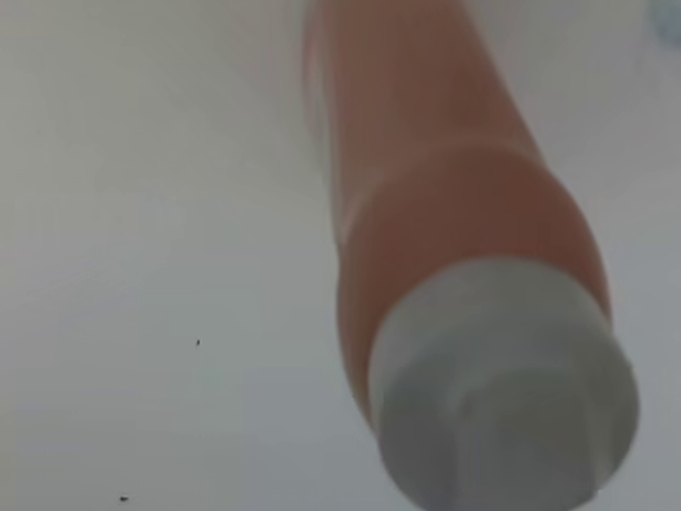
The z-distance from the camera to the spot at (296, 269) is 23.1 cm.
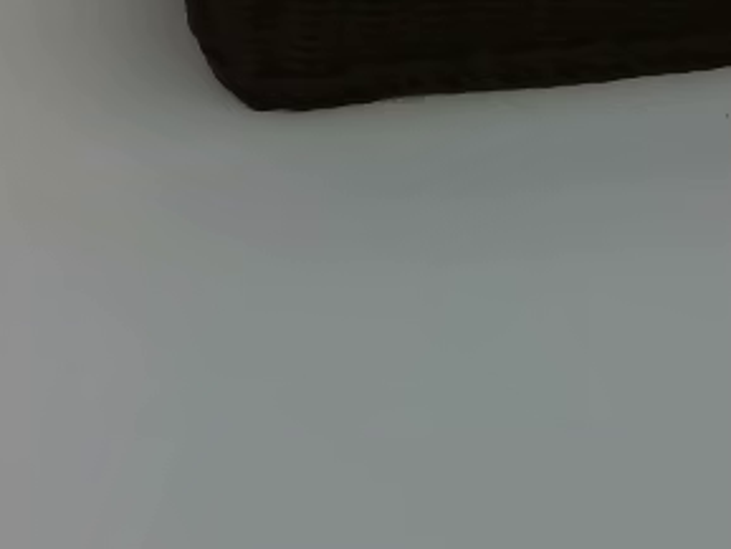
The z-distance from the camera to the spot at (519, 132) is 50.4 cm.
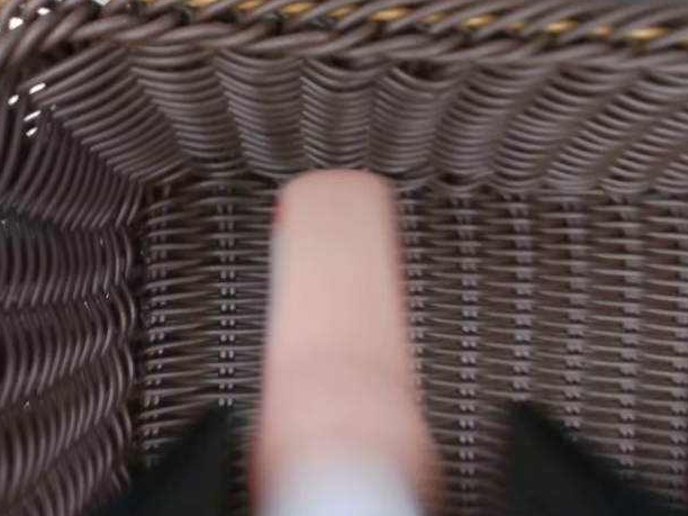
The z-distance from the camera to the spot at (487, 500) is 25.0 cm.
